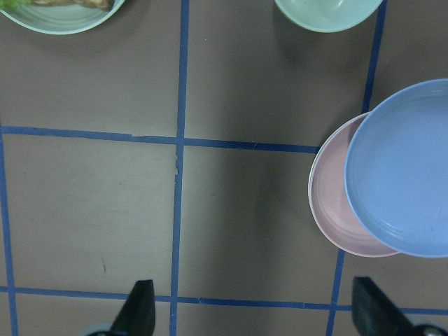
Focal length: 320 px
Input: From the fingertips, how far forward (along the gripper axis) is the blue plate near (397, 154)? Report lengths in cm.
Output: Roughly 28.3 centimeters
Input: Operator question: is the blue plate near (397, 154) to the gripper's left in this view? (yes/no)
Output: No
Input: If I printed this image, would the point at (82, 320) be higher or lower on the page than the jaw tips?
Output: Lower
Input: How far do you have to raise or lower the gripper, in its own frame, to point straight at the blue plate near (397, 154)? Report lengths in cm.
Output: Up by 4.8 centimeters
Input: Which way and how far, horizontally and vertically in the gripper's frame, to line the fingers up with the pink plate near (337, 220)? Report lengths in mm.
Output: Right by 144 millimeters; down by 46 millimeters
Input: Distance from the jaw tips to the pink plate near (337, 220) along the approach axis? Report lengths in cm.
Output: Roughly 29.1 centimeters
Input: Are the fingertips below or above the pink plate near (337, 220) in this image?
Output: Below
